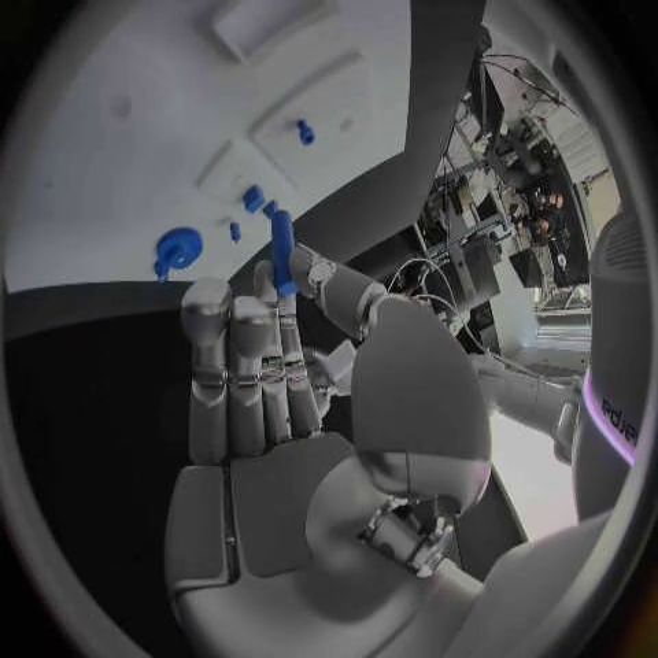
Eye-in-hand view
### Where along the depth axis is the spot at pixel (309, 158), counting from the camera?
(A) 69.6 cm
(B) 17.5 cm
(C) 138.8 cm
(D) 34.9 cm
B

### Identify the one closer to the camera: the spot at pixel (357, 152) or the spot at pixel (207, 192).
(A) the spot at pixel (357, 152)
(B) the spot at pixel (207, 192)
B

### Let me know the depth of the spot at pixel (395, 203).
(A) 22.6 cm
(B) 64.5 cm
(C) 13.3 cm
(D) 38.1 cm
D

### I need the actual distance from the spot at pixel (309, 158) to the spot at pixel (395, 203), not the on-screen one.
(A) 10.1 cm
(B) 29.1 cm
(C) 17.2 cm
B

